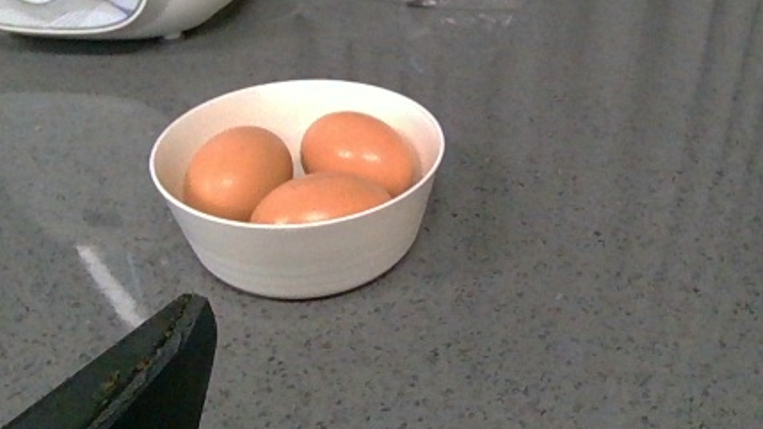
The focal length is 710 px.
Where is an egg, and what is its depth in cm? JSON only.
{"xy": [345, 141], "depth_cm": 30.7}
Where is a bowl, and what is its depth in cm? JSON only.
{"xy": [305, 260], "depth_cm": 25.5}
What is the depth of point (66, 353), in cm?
25.4
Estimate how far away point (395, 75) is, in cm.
47.3
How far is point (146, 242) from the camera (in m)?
0.31
